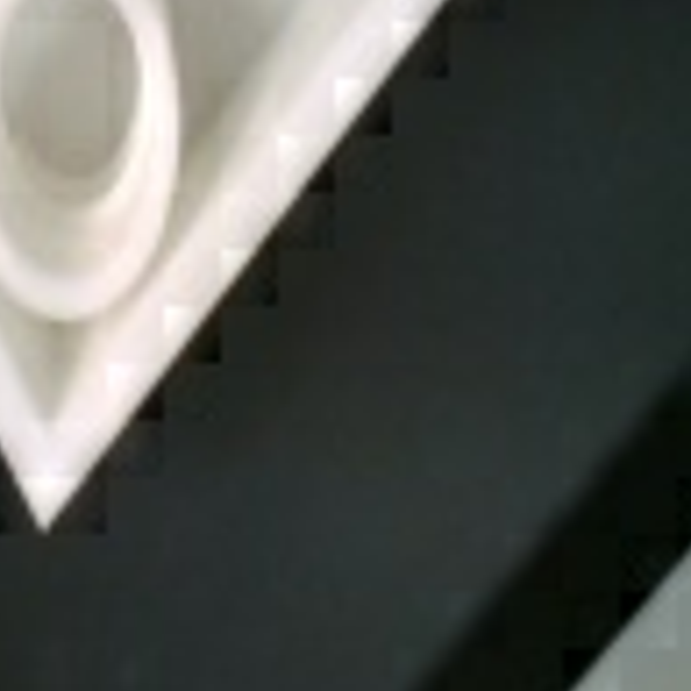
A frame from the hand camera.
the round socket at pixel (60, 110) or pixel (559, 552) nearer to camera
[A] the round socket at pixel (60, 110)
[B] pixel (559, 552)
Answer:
[A]
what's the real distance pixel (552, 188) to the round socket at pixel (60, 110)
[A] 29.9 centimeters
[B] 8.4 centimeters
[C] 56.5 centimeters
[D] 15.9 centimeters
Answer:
[B]
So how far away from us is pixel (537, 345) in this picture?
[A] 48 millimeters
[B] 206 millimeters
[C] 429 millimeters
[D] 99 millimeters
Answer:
[B]
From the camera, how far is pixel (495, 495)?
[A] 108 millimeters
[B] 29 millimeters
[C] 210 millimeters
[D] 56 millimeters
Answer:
[C]
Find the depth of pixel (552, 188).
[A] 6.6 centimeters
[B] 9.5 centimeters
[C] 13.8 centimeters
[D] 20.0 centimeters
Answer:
[D]
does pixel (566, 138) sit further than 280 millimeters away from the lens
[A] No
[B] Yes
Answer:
[A]
